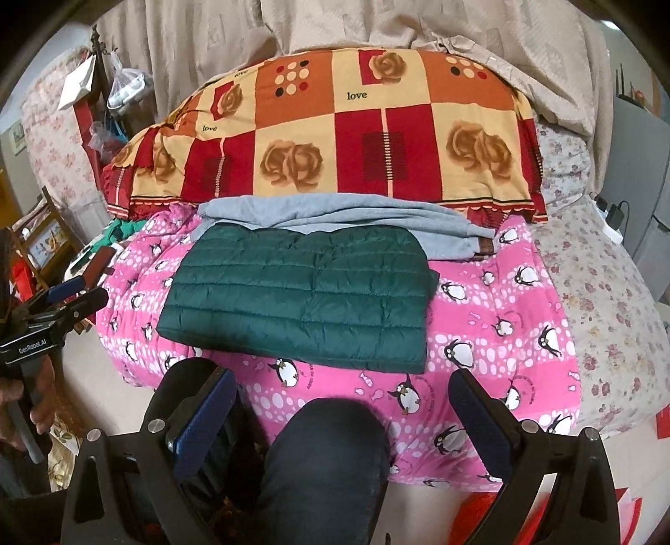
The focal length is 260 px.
Q: Where along the depth axis is the knee at (x=326, y=461), counting from the camera (mm)? No need to be exact. Answer in a sentence.
A: The distance between the camera and the knee at (x=326, y=461) comes out to 244 millimeters.
Q: how far between the blanket at (x=494, y=318) and the jacket at (x=302, y=294)
(Unit: mm) No need to be exact. Use a full sentence.
A: The vector from the blanket at (x=494, y=318) to the jacket at (x=302, y=294) has a length of 344 millimeters.
Q: the depth at the blanket at (x=494, y=318) (mm)? No need to be exact. Use a full sentence.
A: The distance between the lens and the blanket at (x=494, y=318) is 410 millimeters.
Q: Let me check the distance from the point at (x=460, y=237) to the knee at (x=326, y=461). (Unit: mm) No need to be exact. Reply in plain English.
A: Straight-line distance, the point at (x=460, y=237) to the knee at (x=326, y=461): 537 millimeters.
Q: If you stretched a string from the point at (x=514, y=144) straight to the point at (x=170, y=292), how long would it be (mm)? No need to be exact. Use a full sentence.
A: The actual distance between the point at (x=514, y=144) and the point at (x=170, y=292) is close to 855 millimeters.
Q: Range to the jacket at (x=302, y=294) (mm)? No need to be exact. Tell me briefly.
A: The camera depth at the jacket at (x=302, y=294) is 359 millimeters.
